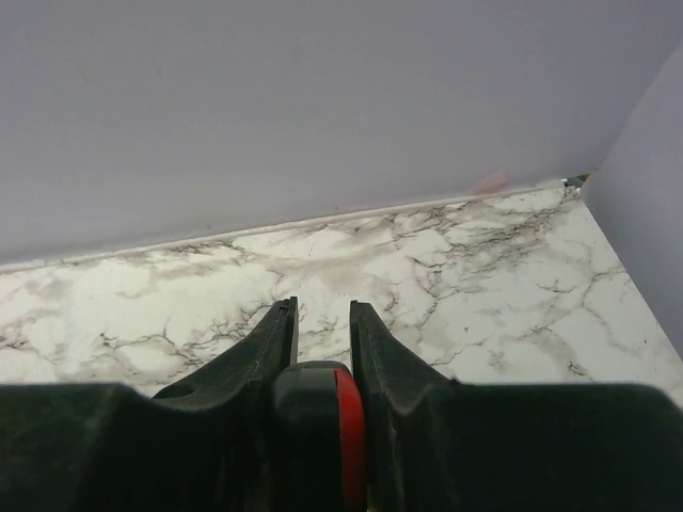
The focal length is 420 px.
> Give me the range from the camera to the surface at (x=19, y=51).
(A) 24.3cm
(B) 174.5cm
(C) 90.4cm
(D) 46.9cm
A
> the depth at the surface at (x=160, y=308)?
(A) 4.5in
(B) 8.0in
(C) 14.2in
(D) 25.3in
C
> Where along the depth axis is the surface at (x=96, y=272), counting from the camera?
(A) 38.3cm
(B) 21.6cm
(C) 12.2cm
A
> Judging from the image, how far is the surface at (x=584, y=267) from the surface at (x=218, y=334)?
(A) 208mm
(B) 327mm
B
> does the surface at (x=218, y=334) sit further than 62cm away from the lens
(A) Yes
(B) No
B
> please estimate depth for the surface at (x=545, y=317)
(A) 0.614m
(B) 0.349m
B
